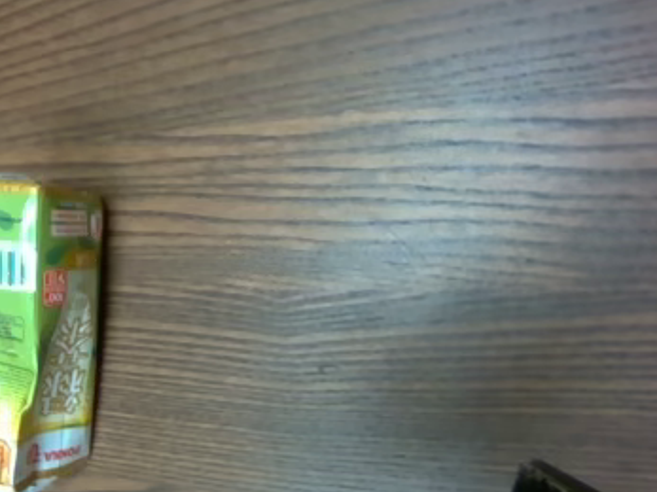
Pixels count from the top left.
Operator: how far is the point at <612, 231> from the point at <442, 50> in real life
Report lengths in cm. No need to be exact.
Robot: 9 centimetres.
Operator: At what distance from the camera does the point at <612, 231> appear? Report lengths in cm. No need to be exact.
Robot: 24 centimetres.
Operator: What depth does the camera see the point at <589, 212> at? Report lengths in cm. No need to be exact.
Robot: 24 centimetres.
